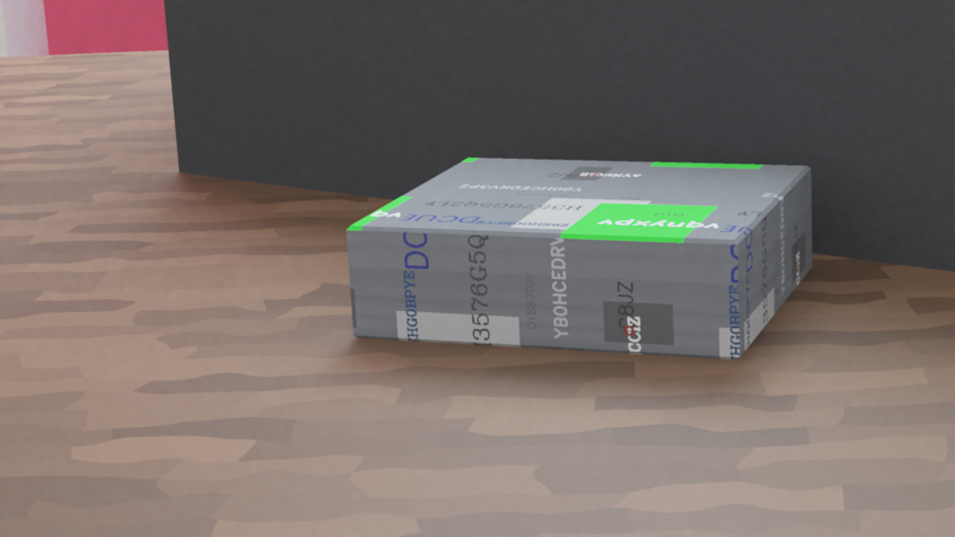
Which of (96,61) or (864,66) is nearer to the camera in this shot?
(864,66)

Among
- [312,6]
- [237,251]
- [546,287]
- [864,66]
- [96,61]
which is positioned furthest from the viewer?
[96,61]

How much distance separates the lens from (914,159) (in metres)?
0.468

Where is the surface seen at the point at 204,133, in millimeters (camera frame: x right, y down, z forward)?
(-82, -41, 615)

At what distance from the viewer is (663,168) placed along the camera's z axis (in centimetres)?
47.5

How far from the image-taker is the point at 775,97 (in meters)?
0.488

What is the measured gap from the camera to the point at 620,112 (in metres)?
0.517

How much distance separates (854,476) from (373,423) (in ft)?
0.304

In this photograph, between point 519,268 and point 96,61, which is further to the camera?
point 96,61

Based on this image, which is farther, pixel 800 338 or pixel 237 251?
pixel 237 251

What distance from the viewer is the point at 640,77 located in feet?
1.676

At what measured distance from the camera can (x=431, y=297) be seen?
431 mm

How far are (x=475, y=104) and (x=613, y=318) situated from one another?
0.468 ft

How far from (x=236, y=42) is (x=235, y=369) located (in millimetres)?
197

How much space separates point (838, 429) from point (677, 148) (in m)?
0.154

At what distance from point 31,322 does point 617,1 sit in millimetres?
164

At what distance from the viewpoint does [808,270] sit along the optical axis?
0.472 m

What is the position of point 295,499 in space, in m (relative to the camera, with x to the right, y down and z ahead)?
(-0.031, 0.039, 0.348)

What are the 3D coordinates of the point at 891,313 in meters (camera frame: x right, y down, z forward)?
(0.089, 0.010, 0.438)

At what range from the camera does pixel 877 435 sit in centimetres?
36.3

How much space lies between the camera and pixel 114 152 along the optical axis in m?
0.664

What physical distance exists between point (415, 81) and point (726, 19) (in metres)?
0.102

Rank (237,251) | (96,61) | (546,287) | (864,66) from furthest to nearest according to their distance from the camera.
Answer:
1. (96,61)
2. (237,251)
3. (864,66)
4. (546,287)
